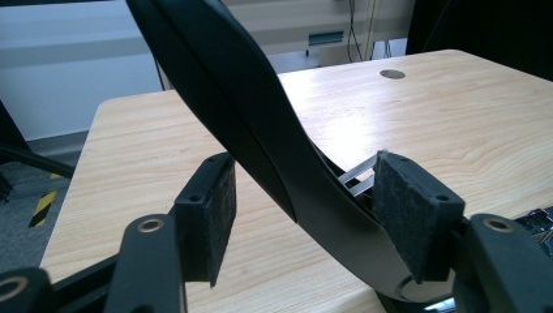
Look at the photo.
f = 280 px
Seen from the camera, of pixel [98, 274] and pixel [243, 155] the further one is pixel [243, 155].
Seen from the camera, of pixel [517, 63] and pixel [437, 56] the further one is pixel [517, 63].
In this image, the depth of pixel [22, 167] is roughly 1.31 m.
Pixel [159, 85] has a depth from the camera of 1.41 m.
